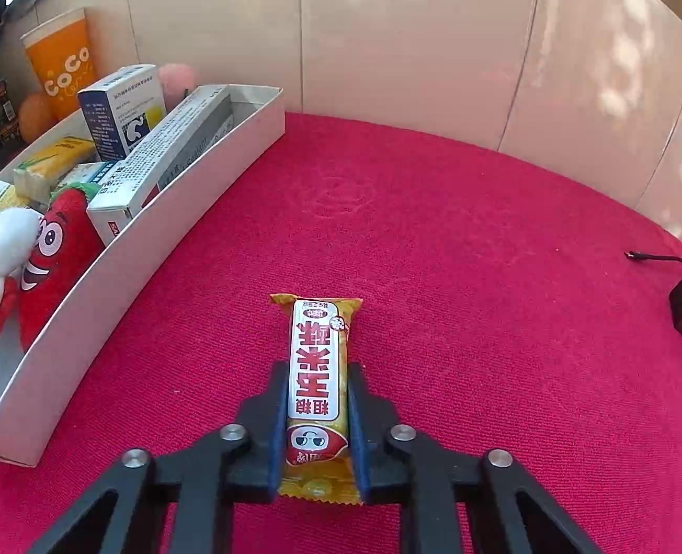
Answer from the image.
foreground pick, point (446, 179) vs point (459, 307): Point (459, 307).
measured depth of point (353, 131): 267 mm.
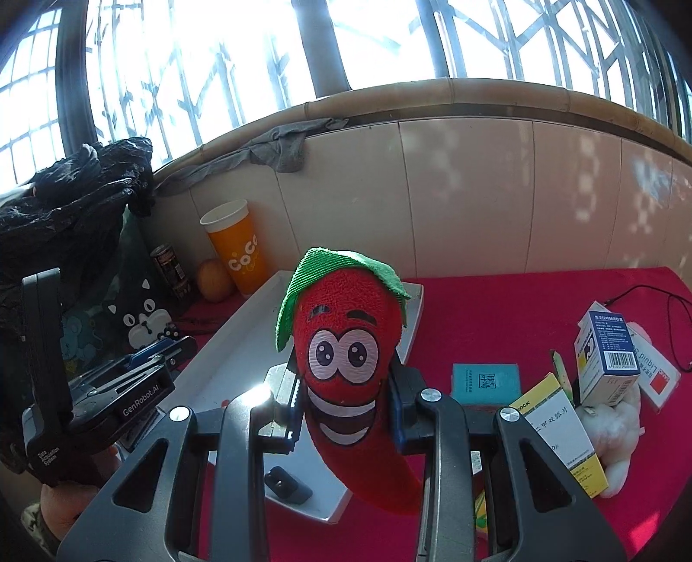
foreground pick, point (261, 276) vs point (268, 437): Point (268, 437).
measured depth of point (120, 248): 412 mm.
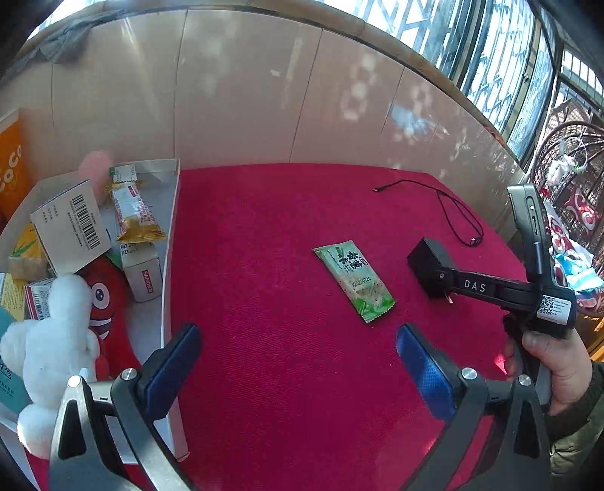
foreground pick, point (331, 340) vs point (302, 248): Point (331, 340).
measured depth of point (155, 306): 160 mm.
